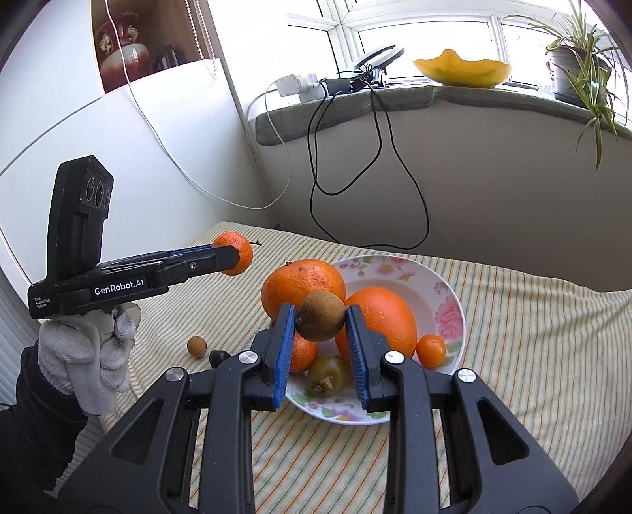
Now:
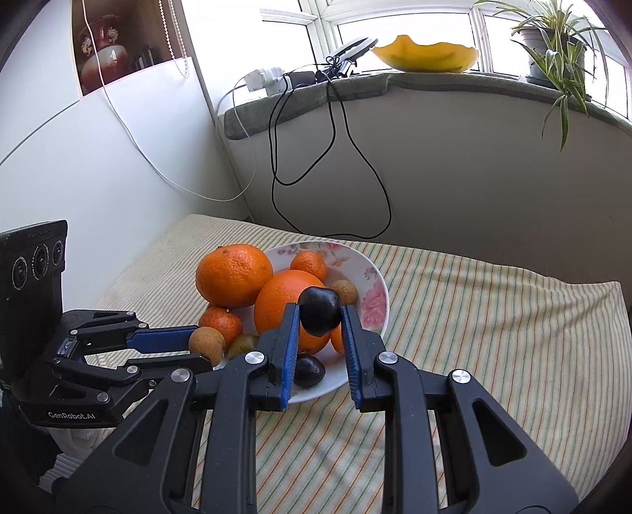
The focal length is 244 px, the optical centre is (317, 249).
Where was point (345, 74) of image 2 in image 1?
[380, 83]
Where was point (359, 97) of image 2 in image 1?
[404, 108]
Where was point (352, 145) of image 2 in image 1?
[396, 155]
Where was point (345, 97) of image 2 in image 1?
[390, 107]
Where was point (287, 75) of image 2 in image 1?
[324, 82]
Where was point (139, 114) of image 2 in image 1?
[166, 115]
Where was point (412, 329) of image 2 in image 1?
[477, 340]
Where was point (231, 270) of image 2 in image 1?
[311, 289]
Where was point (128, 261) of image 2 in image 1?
hidden
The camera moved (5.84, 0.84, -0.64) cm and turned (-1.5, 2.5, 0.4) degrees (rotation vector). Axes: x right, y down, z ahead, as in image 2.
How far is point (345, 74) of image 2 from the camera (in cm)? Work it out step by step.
Same point in image 1: (380, 83)
Lens distortion: too large to triangulate
Depth ≈ 43.9 cm
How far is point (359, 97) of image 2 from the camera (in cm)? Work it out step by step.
Same point in image 1: (404, 108)
Lens distortion: too large to triangulate
Depth ≈ 34.2 cm
